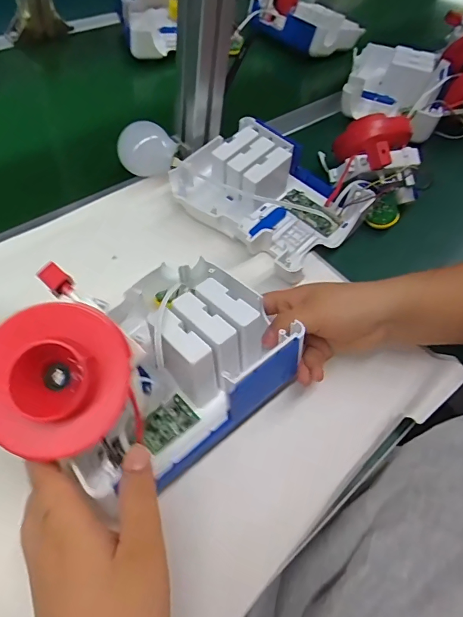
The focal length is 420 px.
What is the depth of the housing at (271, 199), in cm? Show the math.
Edge pixels: (200, 148), (343, 243)
Actual size ≈ 18.9 cm
Size in the image = sqrt((343 - 200)^2 + (243 - 148)^2) = 172 px
Distance from the camera = focal length * actual size / size in the image = 420 * 18.9 / 172 = 46.2 cm
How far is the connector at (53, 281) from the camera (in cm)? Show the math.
Edge pixels: (41, 267), (71, 293)
Actual size ≈ 2.8 cm
Size in the image = sqrt((71 - 41)^2 + (293 - 267)^2) = 40 px
Distance from the camera = focal length * actual size / size in the image = 420 * 2.8 / 40 = 29.4 cm
